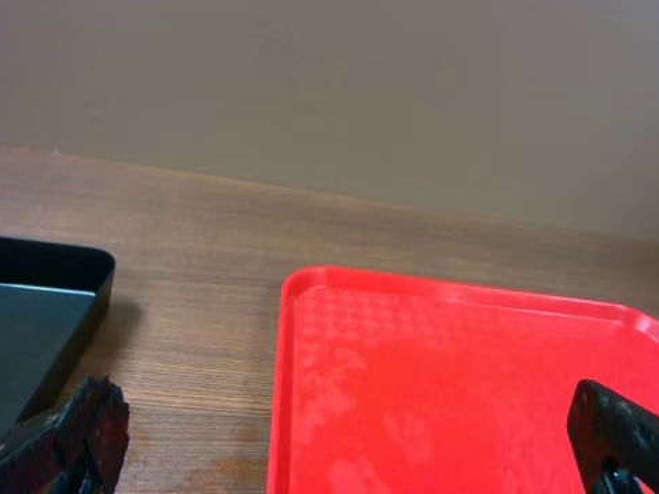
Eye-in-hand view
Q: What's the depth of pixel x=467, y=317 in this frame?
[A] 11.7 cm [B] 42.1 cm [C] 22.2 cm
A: B
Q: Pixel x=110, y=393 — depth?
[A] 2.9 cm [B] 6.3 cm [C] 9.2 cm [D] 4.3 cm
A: C
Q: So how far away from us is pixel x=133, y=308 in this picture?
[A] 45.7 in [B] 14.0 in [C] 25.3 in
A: B
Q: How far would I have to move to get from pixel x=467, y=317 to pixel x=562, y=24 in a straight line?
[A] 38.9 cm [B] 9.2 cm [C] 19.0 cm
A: A
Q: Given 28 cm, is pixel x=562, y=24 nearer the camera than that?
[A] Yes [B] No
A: B
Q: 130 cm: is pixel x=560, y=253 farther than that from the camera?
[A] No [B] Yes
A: A
